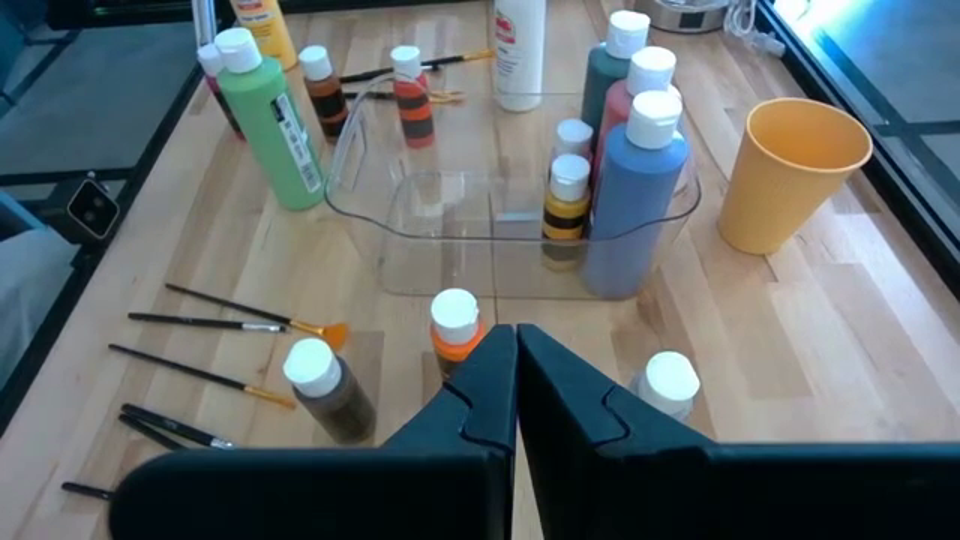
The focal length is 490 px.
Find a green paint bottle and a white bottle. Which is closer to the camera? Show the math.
Green paint bottle: at (251, 80), depth ≈ 36.6 cm
White bottle: at (512, 27), depth ≈ 46.7 cm
Depths: 36.6 < 46.7
Closer: green paint bottle
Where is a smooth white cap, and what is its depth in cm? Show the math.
Position in the image: (311, 366)
Edge pixels: (293, 347), (333, 388)
Size in pixels = √((333 − 293)² + (388 − 347)²) = 57 px
Real size ≈ 3.1 cm
Depth = focal length × real size / size in pixels = 490 × 3.1 / 57 = 26.6 cm
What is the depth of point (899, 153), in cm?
45.1
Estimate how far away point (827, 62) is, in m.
0.543
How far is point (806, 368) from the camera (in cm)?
34.8
